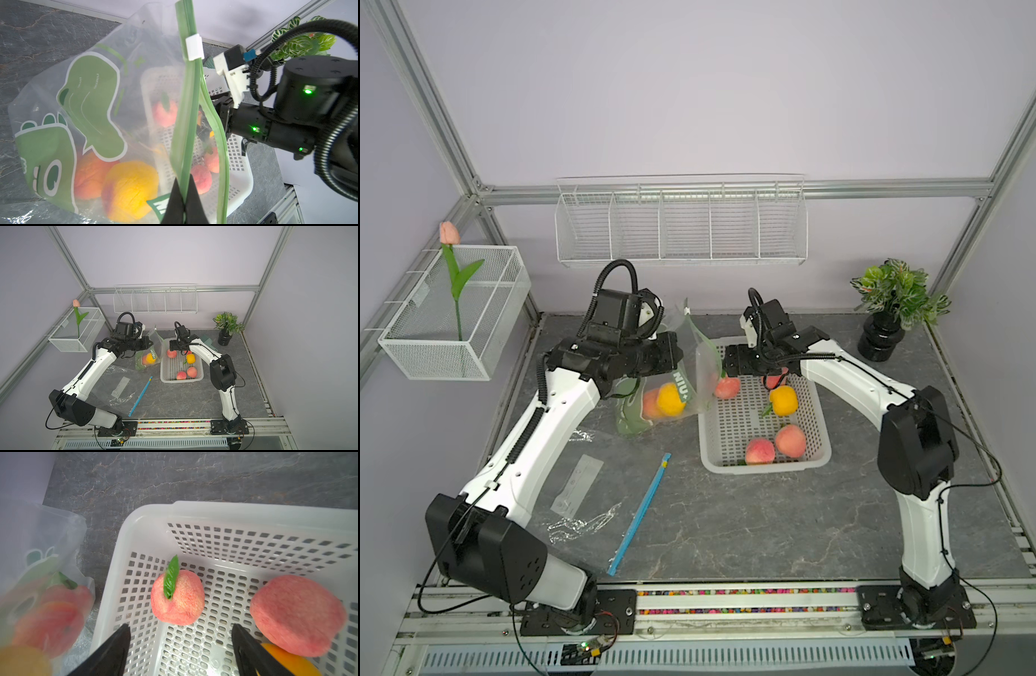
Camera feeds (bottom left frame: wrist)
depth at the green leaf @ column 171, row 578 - 15.1 centimetres
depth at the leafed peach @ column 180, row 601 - 14.4 centimetres
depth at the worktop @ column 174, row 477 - 25.2 centimetres
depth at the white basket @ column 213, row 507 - 11.1 centimetres
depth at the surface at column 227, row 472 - 21.9 centimetres
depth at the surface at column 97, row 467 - 33.0 centimetres
